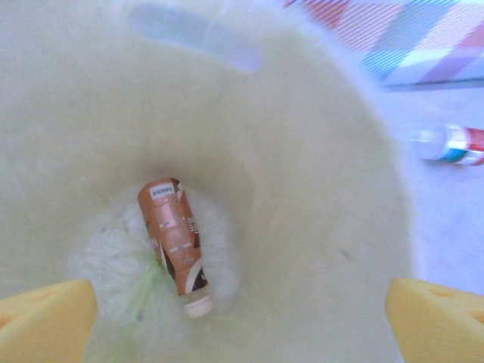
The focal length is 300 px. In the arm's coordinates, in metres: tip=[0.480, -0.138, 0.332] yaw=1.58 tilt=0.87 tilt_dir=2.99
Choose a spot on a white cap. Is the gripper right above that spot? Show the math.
White cap: pixel (199, 308)
Going straight down, the gripper lands at: (193, 304)
Offset right in the picture ≈ 0.007 m
Offset up in the picture ≈ -0.004 m
Picture right, in the arm's axes = (cos(yaw), sin(yaw)) = (cos(1.58), sin(1.58)) = (-0.009, 1.000)
Picture up, in the arm's axes = (-sin(yaw), cos(yaw)) = (-1.000, -0.009)
Move = offset right × picture right + offset up × picture up = 0.007 × (-0.009, 1.000) + (-0.004) × (-1.000, -0.009) = (0.004, 0.007) m
Target = tip + move = (0.480, -0.138) + (0.004, 0.007) = (0.484, -0.131) m
Length of the move = √(0.004² + 0.007²) = 0.008 m
Lined up (within 0.02 m)? 0.008 < 0.02, so yes
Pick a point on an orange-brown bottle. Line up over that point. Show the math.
Orange-brown bottle: pixel (184, 265)
Going straight down, the gripper lands at: (193, 304)
Offset right in the picture ≈ -0.014 m
Offset up in the picture ≈ 0.039 m
Picture right, in the arm's axes = (cos(yaw), sin(yaw)) = (cos(1.58), sin(1.58)) = (-0.009, 1.000)
Picture up, in the arm's axes = (-sin(yaw), cos(yaw)) = (-1.000, -0.009)
Move = offset right × picture right + offset up × picture up = -0.014 × (-0.009, 1.000) + 0.039 × (-1.000, -0.009) = (-0.039, -0.014) m
Target = tip + move = (0.480, -0.138) + (-0.039, -0.014) = (0.441, -0.152) m
Length of the move = √((-0.039)² + (-0.014)²) = 0.041 m
Lined up to begin with (within 0.02 m)? 0.041 ≥ 0.02, so no
